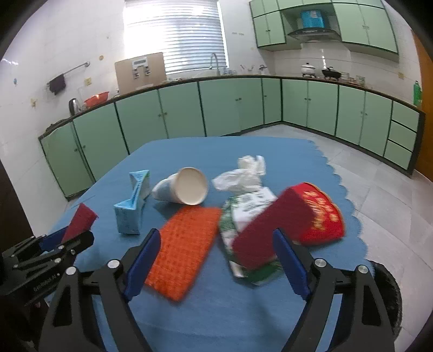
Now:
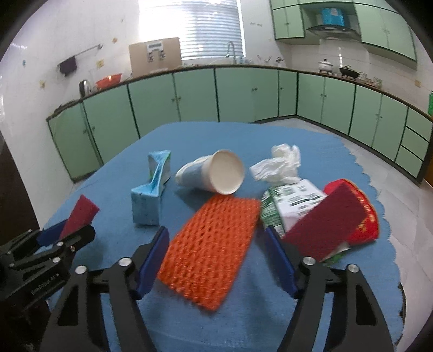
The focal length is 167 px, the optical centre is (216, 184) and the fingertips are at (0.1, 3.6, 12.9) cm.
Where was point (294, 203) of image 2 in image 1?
[248, 209]
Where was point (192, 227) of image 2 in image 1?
[163, 233]
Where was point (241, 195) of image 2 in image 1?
[207, 205]
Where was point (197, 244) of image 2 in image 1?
[165, 247]
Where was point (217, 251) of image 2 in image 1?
[181, 252]
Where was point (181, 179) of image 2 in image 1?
[157, 194]
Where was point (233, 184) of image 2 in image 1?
[198, 196]
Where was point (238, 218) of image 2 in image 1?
[200, 225]
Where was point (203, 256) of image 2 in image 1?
[170, 257]
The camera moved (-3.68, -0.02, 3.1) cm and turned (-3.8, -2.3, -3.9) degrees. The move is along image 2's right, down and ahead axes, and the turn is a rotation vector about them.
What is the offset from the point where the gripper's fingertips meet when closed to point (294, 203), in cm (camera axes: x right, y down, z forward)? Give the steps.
In image 1: (248, 209)
Lens distortion: too large to triangulate
Depth ≈ 15.3 cm
Right of the camera ≈ 7.7 cm
Down from the camera ≈ 2.0 cm
Offset = (right, down, depth) - fingertips = (7.7, 2.0, 15.3) - (0.1, 3.6, 12.9) = (7.6, -1.6, 2.4) cm
Would the fingertips close on that exact spot? no
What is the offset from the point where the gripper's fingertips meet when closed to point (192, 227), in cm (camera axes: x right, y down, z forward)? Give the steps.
In image 1: (163, 233)
Lens distortion: too large to triangulate
Depth ≈ 16.8 cm
Right of the camera ≈ -2.5 cm
Down from the camera ≈ 4.5 cm
Offset = (right, down, depth) - fingertips = (-2.5, 4.5, 16.8) - (0.1, 3.6, 12.9) = (-2.6, 0.9, 3.9) cm
Would the fingertips close on that exact spot? no
